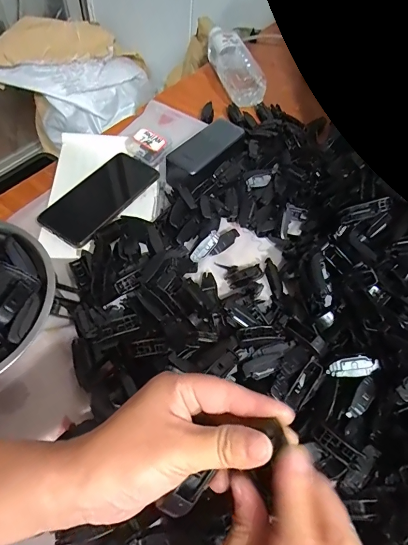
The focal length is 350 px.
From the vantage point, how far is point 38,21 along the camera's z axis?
3.143 ft

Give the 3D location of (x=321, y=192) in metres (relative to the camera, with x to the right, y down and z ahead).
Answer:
(0.166, -0.113, 0.502)

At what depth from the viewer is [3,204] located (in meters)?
0.483

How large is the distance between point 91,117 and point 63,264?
788mm

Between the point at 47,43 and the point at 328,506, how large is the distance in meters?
1.134

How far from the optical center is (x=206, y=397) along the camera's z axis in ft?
0.689

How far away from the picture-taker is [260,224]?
486mm

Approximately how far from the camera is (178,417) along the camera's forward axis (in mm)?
199

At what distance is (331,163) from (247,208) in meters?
0.144

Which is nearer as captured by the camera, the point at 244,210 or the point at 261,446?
the point at 261,446

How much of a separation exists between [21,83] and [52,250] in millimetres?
772

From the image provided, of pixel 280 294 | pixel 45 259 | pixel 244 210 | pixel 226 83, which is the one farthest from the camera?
pixel 226 83

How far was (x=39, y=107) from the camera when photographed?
3.437 feet

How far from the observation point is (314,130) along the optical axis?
1.832 feet

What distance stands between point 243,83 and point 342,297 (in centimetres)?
42.3

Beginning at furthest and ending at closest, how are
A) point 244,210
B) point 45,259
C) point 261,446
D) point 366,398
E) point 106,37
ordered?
point 106,37 > point 244,210 > point 45,259 > point 366,398 > point 261,446

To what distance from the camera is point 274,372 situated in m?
0.353

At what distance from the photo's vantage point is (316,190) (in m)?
0.504

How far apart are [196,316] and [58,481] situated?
224 mm

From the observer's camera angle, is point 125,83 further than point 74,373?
Yes

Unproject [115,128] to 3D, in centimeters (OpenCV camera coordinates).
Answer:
(-14.7, -23.7, 58.6)

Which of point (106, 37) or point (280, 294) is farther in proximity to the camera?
point (106, 37)

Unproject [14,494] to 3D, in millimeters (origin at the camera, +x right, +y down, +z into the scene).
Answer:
(-104, 123, 195)
